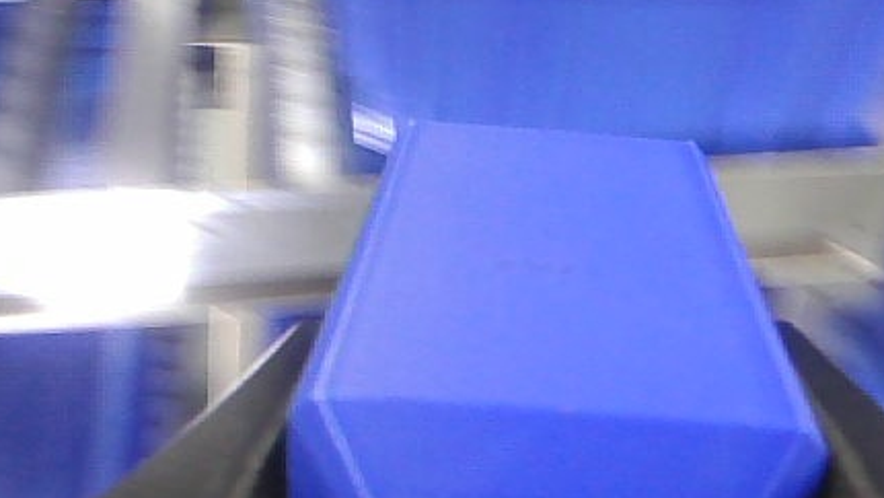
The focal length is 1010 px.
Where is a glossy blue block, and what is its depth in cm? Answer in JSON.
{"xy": [556, 443], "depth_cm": 8.6}
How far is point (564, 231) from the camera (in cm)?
11.8
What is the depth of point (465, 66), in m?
0.56
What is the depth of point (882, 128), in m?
0.65
